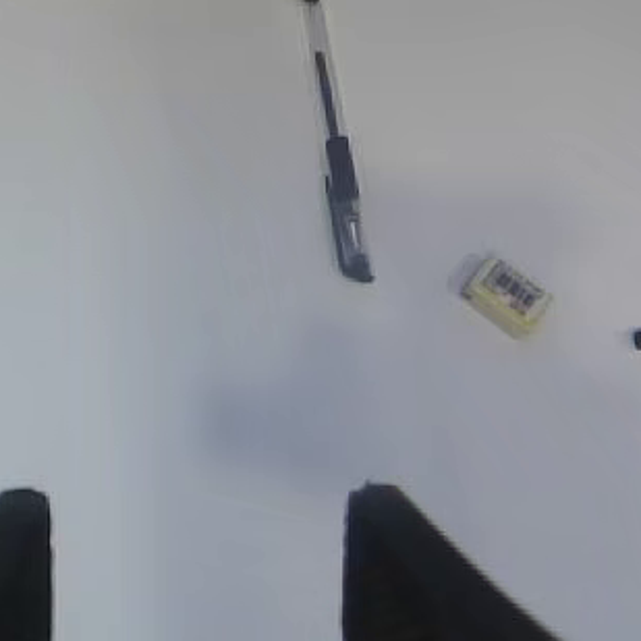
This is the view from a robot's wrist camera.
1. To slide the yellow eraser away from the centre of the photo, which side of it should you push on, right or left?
Left.
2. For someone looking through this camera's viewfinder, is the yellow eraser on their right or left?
Right.
